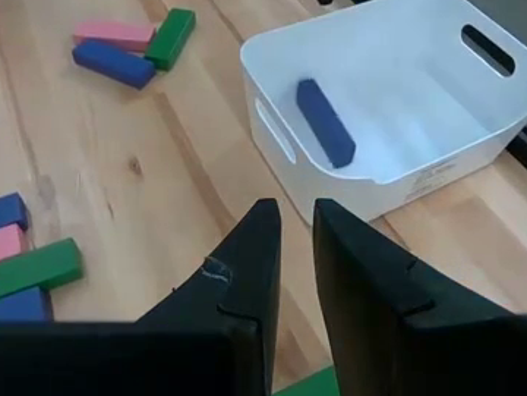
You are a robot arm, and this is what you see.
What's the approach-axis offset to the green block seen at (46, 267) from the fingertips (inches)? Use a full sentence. In the gripper's forward direction, the gap from the tips to the green block seen at (46, 267) measures 6.2 in.
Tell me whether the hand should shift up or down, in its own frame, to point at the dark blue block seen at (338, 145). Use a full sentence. For pointing at the dark blue block seen at (338, 145), the required vertical shift in the gripper frame is down.
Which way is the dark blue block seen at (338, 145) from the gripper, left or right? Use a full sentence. Horizontally, the dark blue block seen at (338, 145) is offset from the gripper to the right.
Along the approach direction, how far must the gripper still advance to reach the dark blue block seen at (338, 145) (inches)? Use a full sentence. Ignoring sideways offset, the dark blue block seen at (338, 145) is ahead of the fingertips along the gripper's pointing direction by 9.4 in.
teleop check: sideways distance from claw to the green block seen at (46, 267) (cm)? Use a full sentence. The sideways correction needed to align the end effector with the green block seen at (46, 267) is 14.5 cm to the left.
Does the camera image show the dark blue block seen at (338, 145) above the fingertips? Yes.
